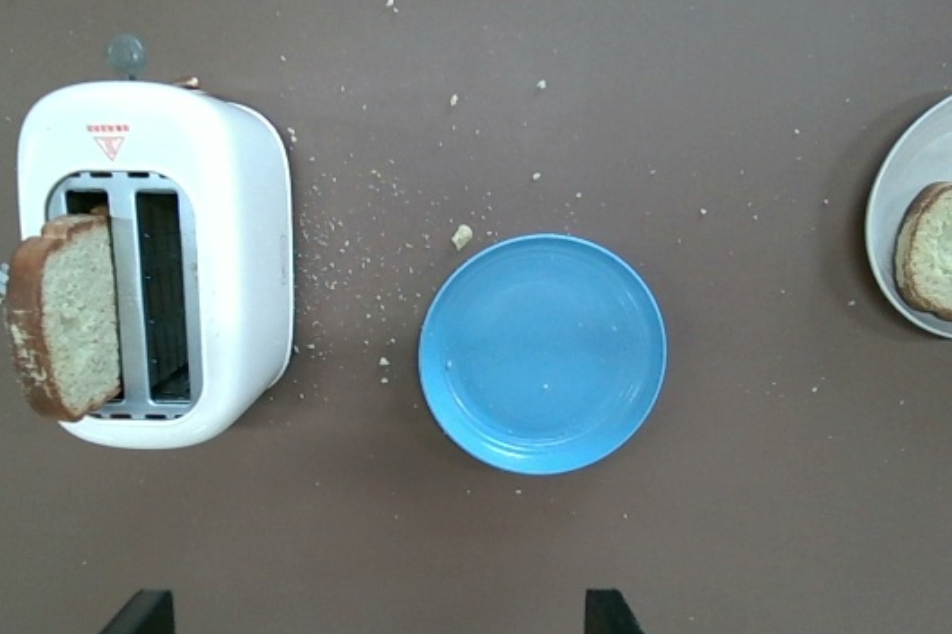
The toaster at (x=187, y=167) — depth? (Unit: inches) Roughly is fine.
Looks like 16 inches.
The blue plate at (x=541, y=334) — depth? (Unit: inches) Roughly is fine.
Looks like 22 inches.
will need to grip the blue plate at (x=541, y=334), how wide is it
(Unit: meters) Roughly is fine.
Looks like 0.20 meters.
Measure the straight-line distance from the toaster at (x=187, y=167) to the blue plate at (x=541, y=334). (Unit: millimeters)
Around 303 millimeters, point to point.
